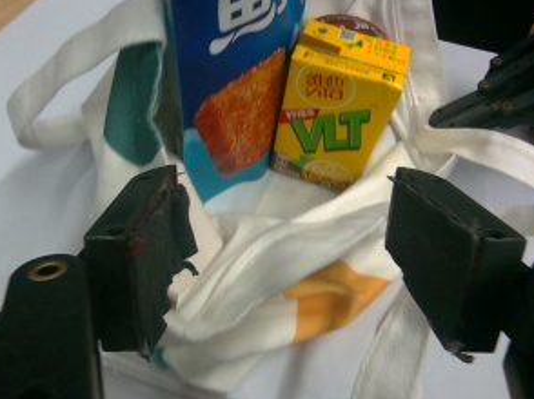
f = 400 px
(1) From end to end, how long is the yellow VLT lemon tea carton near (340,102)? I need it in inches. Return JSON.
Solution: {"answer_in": 4.2}
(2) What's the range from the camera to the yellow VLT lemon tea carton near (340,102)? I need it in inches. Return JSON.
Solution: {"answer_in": 9.0}
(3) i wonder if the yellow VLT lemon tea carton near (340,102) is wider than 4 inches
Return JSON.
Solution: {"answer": false}
